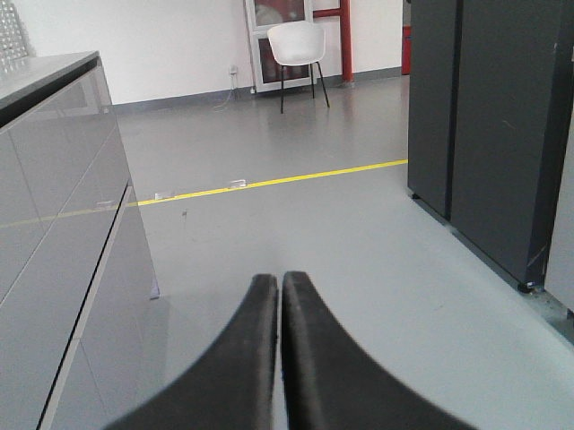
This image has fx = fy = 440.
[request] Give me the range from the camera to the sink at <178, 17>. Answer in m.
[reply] Sink not visible
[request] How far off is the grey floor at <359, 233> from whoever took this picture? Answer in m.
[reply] 1.96
